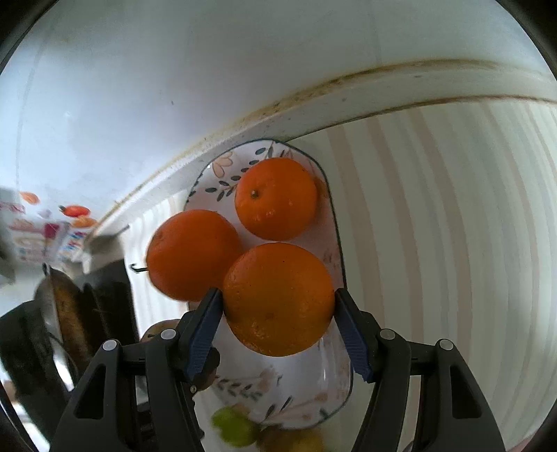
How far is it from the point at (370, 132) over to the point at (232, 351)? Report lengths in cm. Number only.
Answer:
25.0
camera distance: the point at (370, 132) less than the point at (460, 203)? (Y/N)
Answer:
N
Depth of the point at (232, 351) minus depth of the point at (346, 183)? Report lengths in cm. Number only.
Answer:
2.6
